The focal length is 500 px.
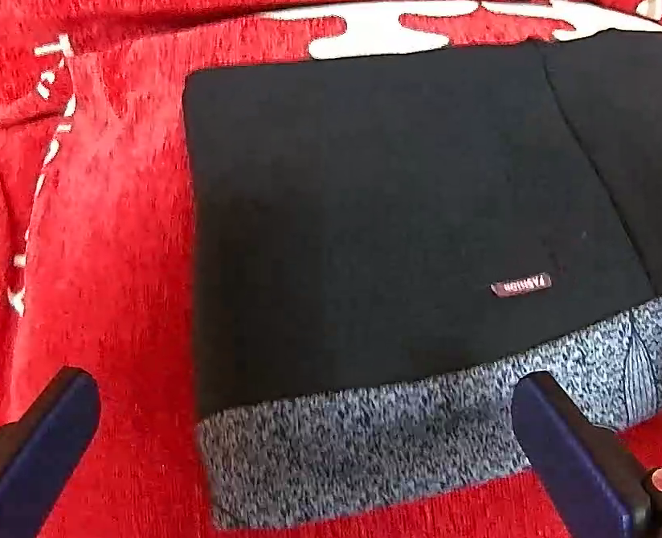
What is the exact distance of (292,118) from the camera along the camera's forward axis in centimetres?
21.1

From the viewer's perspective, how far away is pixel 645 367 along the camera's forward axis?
0.150 meters

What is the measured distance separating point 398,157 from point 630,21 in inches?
13.95

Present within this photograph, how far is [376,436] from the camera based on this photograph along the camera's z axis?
0.471 ft

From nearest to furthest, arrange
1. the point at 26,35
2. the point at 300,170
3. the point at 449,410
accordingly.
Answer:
the point at 449,410, the point at 300,170, the point at 26,35

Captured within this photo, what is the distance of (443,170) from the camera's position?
0.193 m

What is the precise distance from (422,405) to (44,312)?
21.4 centimetres

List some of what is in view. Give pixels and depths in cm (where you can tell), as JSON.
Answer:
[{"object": "pants", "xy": [411, 211], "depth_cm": 18.4}, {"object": "grey speckled band", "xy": [379, 445]}]

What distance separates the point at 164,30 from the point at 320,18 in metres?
0.122

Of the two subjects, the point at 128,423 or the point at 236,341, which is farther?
the point at 128,423

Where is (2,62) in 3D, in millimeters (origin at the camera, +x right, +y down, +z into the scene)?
(-268, -164, 311)

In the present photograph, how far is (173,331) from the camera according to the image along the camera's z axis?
0.231 m

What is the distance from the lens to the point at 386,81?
220 mm

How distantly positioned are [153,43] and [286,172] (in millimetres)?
215

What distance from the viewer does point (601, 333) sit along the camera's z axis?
0.496ft

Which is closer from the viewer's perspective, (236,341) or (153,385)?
(236,341)

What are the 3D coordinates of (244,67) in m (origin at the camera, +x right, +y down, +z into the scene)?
(-0.043, -0.102, 0.234)

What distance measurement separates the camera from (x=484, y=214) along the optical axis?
182 mm
